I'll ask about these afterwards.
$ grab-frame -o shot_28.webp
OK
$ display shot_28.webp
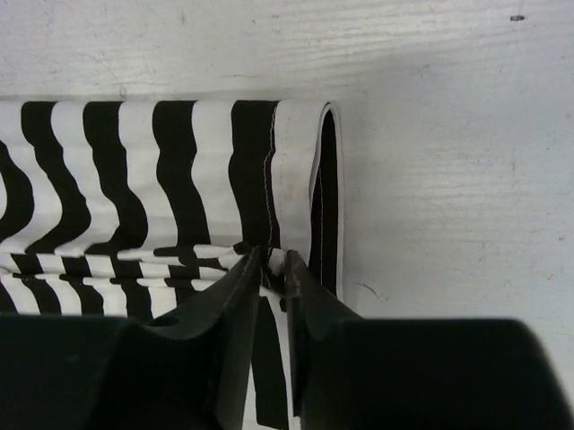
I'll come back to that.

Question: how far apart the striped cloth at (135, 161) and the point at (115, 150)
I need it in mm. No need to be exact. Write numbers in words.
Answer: eleven millimetres

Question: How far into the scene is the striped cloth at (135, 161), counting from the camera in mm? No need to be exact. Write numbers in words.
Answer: one hundred sixty-nine millimetres

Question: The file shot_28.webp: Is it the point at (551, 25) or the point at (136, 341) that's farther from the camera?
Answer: the point at (551, 25)

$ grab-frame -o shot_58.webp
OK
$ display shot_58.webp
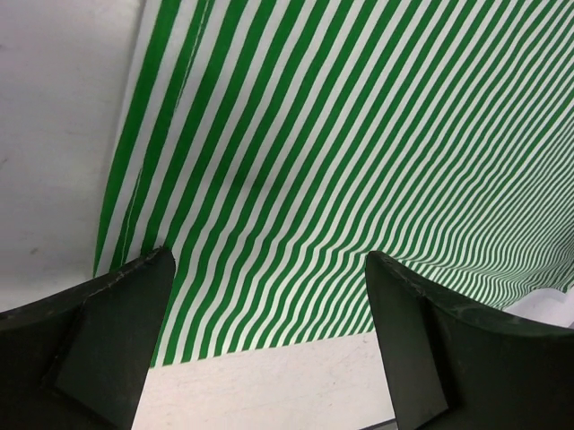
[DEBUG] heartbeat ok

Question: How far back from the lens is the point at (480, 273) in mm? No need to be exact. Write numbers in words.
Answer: three hundred nine millimetres

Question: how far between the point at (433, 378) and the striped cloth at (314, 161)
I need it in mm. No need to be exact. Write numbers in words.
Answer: one hundred six millimetres

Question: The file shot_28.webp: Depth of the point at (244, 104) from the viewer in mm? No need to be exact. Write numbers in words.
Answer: one hundred forty-four millimetres

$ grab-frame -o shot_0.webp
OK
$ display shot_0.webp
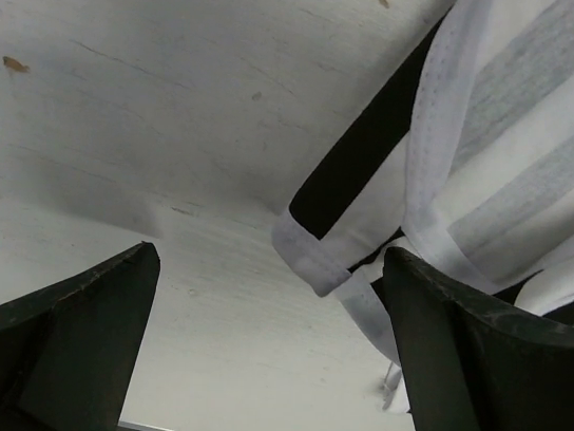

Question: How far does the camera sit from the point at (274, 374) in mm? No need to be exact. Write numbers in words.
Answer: two hundred seventeen millimetres

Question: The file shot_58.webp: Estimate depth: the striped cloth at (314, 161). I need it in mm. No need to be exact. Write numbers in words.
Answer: one hundred sixty-five millimetres

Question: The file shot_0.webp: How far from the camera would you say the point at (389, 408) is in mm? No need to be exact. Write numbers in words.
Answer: two hundred thirty-one millimetres

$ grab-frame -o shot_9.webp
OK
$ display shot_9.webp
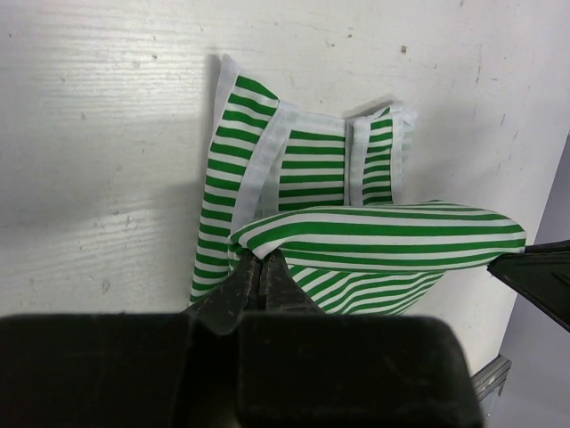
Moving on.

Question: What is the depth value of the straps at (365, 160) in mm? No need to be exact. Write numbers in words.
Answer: two hundred fifty-eight millimetres

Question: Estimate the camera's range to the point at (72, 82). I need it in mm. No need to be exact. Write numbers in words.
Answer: one hundred forty-nine millimetres

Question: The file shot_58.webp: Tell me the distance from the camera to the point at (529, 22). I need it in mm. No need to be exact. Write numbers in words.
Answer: one hundred seventy-six millimetres

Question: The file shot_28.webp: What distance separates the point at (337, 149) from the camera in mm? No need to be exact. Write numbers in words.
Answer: one hundred fifty millimetres

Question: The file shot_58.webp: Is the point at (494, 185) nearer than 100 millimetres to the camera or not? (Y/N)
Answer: N

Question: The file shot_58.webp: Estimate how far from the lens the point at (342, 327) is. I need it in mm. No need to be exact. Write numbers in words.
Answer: two hundred sixty millimetres

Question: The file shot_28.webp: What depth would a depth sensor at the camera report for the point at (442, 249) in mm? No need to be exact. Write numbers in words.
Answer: one hundred fifty-six millimetres

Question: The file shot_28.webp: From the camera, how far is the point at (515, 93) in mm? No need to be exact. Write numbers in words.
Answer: one hundred twenty-eight millimetres

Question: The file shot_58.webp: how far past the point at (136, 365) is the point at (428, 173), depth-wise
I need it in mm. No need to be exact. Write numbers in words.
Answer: ninety-four millimetres

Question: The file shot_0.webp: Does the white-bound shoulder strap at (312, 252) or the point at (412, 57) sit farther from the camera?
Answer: the white-bound shoulder strap at (312, 252)

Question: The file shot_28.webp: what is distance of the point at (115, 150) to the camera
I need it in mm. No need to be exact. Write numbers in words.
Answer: one hundred sixty-nine millimetres

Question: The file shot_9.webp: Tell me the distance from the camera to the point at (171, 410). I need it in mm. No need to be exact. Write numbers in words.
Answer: thirty-five millimetres

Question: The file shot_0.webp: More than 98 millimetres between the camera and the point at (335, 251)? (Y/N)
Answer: Y

